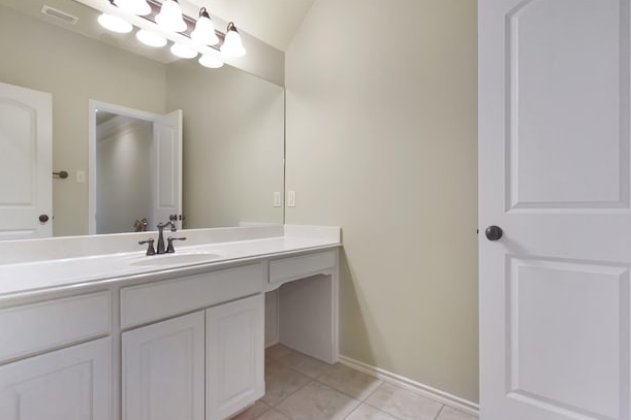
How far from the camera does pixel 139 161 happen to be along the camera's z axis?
5.15ft

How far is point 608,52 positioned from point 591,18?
14 cm

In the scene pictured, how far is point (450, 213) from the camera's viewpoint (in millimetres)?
1516

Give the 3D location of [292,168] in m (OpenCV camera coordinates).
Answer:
(-0.16, -0.29, 2.19)

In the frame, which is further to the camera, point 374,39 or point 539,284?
point 374,39

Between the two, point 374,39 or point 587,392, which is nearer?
point 587,392

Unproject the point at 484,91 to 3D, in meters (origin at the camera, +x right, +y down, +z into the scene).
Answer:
(0.70, -0.49, 1.28)

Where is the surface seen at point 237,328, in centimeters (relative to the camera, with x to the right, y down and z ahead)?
(-35, 53, 134)

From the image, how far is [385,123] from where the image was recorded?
173cm

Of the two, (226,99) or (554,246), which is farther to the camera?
(226,99)

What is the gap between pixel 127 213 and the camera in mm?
1495

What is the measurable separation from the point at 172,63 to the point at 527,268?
1.96m

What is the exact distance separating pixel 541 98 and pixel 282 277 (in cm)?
133

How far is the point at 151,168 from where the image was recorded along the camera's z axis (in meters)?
1.62

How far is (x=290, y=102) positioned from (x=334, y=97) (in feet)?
1.31

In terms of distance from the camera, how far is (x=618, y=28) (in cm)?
104

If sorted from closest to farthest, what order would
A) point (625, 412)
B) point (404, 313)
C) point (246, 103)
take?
point (625, 412) → point (404, 313) → point (246, 103)

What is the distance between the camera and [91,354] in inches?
36.4

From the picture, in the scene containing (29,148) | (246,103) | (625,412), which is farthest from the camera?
(246,103)

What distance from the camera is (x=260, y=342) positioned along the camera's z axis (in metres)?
1.45

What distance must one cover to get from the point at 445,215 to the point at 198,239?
1342mm

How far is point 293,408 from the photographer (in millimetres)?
1513

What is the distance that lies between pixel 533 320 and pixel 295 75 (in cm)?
197
